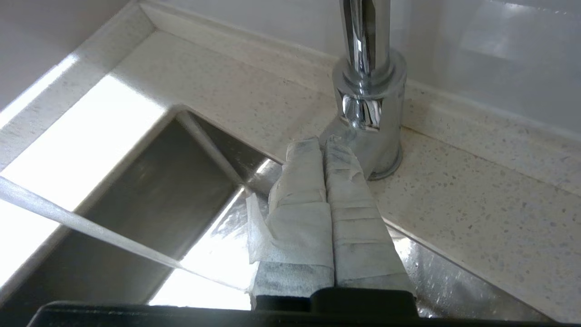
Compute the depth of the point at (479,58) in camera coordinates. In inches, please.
7.8 in

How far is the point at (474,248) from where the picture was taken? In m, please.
0.216 m

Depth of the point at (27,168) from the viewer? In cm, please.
37.6 cm

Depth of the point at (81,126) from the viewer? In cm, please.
38.9 cm

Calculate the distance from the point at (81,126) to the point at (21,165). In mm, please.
90 mm

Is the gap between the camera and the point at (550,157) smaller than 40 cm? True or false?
True

